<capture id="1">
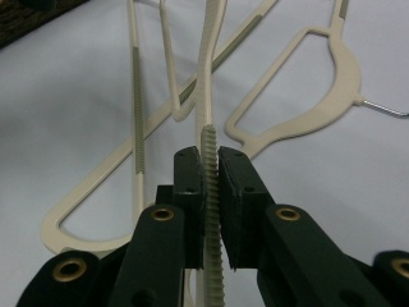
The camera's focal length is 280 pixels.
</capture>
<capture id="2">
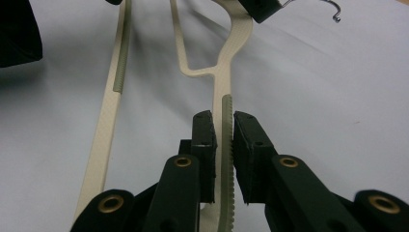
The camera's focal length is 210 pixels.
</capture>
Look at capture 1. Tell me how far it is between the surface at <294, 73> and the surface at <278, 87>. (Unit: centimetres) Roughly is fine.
About 2 centimeters.
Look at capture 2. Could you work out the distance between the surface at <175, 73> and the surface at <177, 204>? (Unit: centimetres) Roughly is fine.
Looks like 17 centimeters.
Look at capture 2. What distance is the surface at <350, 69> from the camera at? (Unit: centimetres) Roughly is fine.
It's 22 centimeters away.
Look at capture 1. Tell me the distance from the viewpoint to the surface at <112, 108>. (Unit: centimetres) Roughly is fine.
It's roughly 23 centimeters from the lens.
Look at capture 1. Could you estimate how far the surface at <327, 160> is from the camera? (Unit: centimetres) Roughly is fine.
Depth: 19 centimeters.
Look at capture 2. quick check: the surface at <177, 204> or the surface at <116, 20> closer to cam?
Should be the surface at <177, 204>.
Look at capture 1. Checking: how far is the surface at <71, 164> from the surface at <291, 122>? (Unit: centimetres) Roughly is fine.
That's roughly 16 centimeters.
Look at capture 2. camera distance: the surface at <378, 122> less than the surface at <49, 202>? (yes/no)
no
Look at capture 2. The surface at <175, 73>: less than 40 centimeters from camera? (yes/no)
yes
